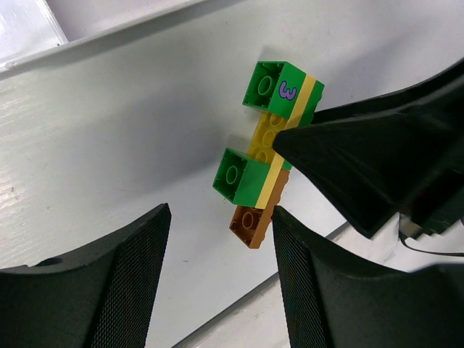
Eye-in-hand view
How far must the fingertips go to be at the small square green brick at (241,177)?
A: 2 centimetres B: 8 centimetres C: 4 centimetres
C
